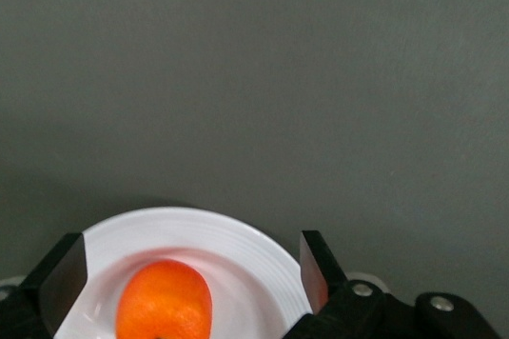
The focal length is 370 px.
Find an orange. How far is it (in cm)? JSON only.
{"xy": [163, 302], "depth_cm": 23.6}
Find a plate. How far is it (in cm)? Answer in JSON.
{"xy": [225, 250], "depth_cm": 26.1}
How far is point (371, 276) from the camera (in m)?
0.29
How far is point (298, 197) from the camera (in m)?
0.28
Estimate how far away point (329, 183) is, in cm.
28.1
